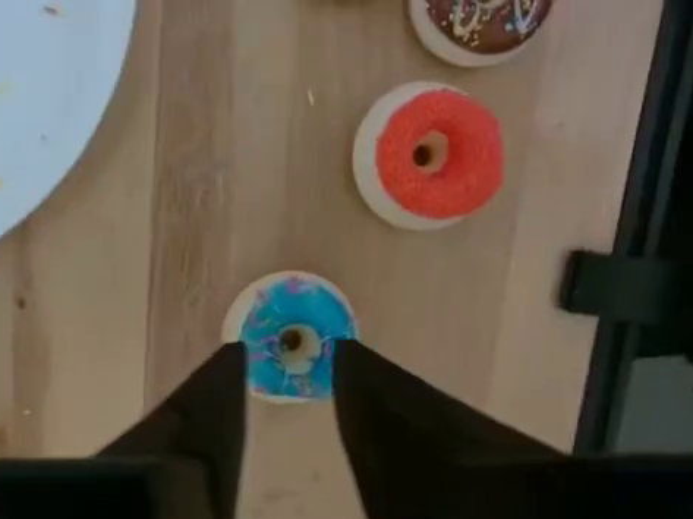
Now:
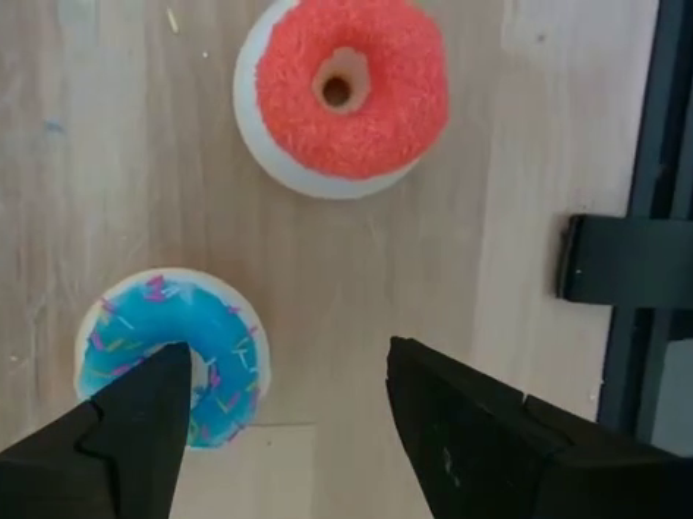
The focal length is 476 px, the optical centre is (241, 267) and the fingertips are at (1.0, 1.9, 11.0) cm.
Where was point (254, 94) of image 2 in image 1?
[373, 158]
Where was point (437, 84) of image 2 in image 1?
[496, 160]
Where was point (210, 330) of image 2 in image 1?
[328, 317]
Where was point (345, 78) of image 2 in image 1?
[428, 148]
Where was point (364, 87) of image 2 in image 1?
[443, 156]
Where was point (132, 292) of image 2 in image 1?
[279, 286]
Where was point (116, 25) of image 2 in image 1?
[272, 97]
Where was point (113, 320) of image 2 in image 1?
[266, 304]
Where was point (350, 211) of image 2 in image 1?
[421, 238]
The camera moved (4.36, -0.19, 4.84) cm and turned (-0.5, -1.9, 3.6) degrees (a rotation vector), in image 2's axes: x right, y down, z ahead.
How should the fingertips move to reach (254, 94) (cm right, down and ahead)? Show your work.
Same point in image 1: (373, 158)
Lens distortion: small
Without the rotation = (373, 158) rotated by (0.5, 1.9, -3.6) degrees = (383, 144)
Parallax in x = 383 - 254 = 129 px
Pixels from centre = 383 - 241 = 142 px
Depth = (focal length · move right - pixels from centre · move ahead) / parallax = (476 · 4.36 - 142 · 4.84) / 129 = (2075.36 - 687.28) / 129 = 1388.08 / 129 = 10.8 cm
Right of the camera = (x - centre x) · depth / focal length = (254 - 241) · 10.8 / 476 = 0.3 cm
Down from the camera = (y - centre y) · depth / focal length = (94 - 267) · 10.8 / 476 = -3.9 cm
From the fingertips = (right, down, depth) - fingertips = (0.3, -3.9, 10.8) - (1.0, 1.9, 11.0) = (-0.7, -5.8, -0.2) cm
Would closing now pinch that exact spot? no
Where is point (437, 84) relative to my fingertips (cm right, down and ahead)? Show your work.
Same point in image 1: (496, 160)
Lens distortion: small
Without the rotation = (496, 160) rotated by (0.5, 1.9, -3.6) degrees = (510, 137)
Parallax in x = 510 - 437 = 73 px
Pixels from centre = 510 - 241 = 269 px
Depth = (focal length · move right - pixels from centre · move ahead) / parallax = (476 · 4.36 - 269 · 4.84) / 73 = (2075.36 - 1301.96) / 73 = 773.4 / 73 = 10.6 cm
Right of the camera = (x - centre x) · depth / focal length = (437 - 241) · 10.6 / 476 = 4.4 cm
Down from the camera = (y - centre y) · depth / focal length = (84 - 267) · 10.6 / 476 = -4.1 cm
From the fingertips = (right, down, depth) - fingertips = (4.4, -4.1, 10.6) - (1.0, 1.9, 11.0) = (3.4, -6.0, -0.4) cm
Would closing now pinch that exact spot? no
